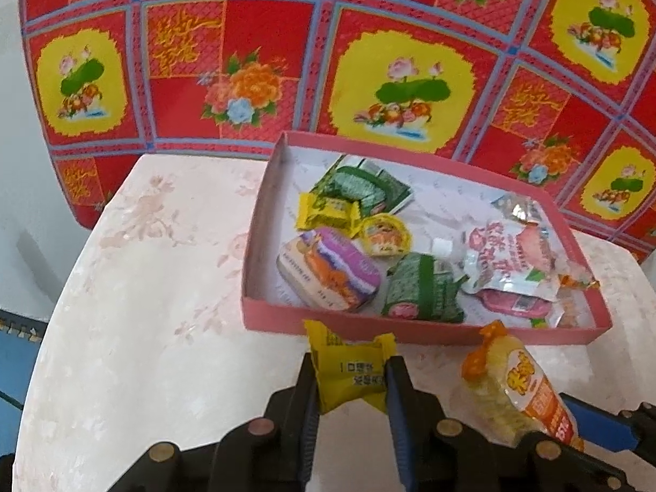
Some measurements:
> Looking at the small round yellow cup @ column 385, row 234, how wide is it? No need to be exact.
4 centimetres
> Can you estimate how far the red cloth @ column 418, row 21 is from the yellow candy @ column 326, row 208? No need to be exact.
16 centimetres
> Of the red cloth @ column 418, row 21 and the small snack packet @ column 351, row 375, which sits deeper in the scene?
the red cloth
